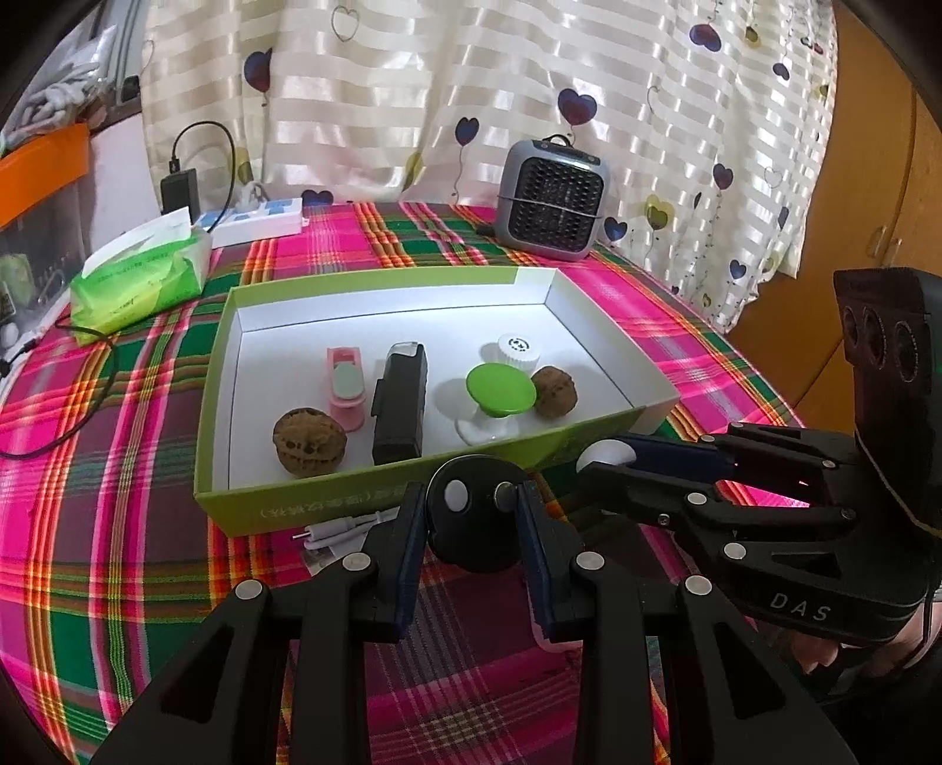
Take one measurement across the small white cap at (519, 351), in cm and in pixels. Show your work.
True size: about 2.6 cm
Edge pixels: (497, 344), (538, 358)
Apparent size = sqrt((538 - 497)^2 + (358 - 344)^2) = 43 px
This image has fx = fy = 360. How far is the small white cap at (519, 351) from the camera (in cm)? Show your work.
Depth = focal length * true size / apparent size = 360 * 2.6 / 43 = 21.8 cm
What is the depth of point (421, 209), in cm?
45.8
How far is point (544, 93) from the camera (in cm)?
39.6
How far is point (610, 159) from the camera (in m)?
0.47
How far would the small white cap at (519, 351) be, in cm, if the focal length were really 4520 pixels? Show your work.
Depth = focal length * true size / apparent size = 4520 * 2.6 / 43 = 273.3 cm
